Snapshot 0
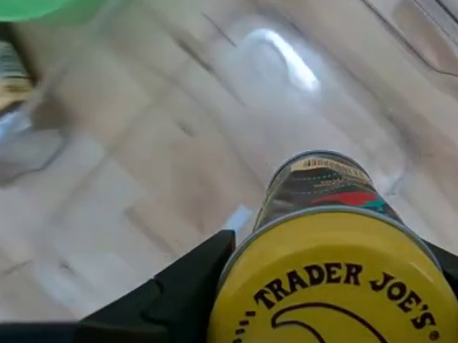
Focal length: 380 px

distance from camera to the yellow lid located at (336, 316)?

64 millimetres

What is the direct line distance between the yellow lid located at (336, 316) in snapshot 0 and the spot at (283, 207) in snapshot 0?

31 millimetres

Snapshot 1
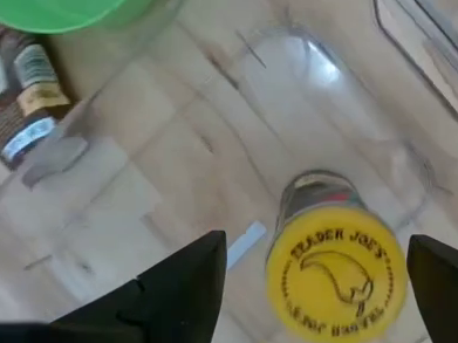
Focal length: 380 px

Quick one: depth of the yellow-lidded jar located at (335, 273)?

120 millimetres

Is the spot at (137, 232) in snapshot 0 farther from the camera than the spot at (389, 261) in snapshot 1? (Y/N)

Y

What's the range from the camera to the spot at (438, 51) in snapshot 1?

205 millimetres

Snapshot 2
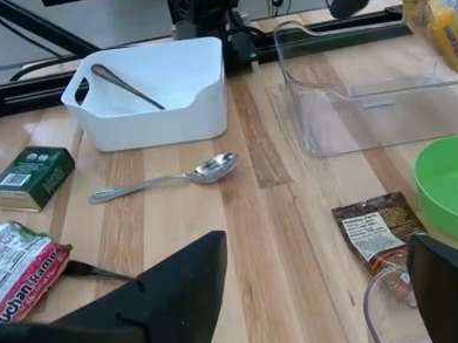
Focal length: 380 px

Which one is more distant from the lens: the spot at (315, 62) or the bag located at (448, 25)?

the spot at (315, 62)

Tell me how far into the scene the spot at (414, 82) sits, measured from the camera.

533 millimetres

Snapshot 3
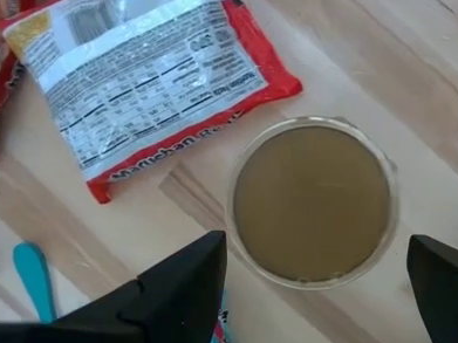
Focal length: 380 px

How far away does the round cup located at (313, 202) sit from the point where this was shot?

122 millimetres

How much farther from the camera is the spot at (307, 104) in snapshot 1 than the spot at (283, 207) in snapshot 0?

134 millimetres

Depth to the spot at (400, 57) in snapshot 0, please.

216 millimetres

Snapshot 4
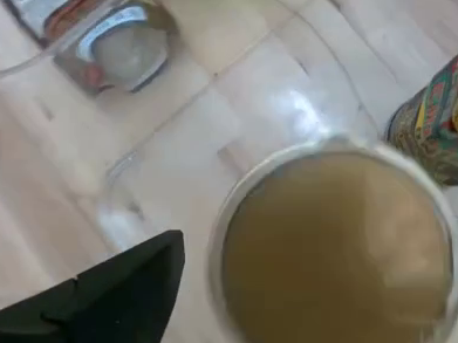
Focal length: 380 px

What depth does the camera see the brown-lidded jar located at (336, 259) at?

83 millimetres

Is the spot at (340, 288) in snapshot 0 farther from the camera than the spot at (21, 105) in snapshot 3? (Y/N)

N

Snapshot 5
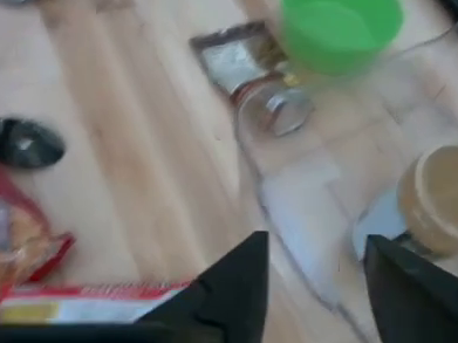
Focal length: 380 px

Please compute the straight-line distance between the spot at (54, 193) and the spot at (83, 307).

102 millimetres

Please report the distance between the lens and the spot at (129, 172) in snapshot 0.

247 millimetres

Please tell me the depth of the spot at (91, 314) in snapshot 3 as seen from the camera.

64 millimetres

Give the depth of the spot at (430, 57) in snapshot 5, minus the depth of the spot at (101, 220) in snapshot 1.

122 millimetres

